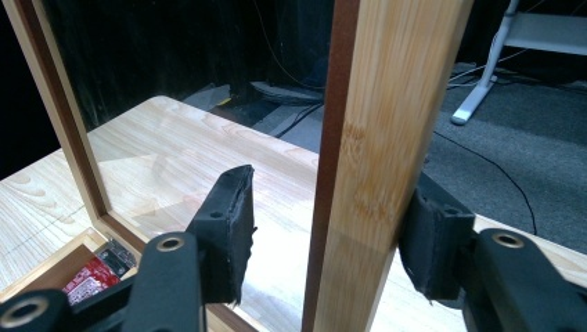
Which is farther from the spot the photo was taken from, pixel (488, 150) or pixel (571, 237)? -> pixel (488, 150)
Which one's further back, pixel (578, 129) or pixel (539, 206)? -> pixel (578, 129)
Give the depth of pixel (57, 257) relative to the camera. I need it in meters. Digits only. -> 0.227
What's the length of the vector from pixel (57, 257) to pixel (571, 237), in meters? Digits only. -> 1.292
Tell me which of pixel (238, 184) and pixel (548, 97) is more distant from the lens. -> pixel (548, 97)
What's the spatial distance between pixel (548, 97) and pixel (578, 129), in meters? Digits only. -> 0.263
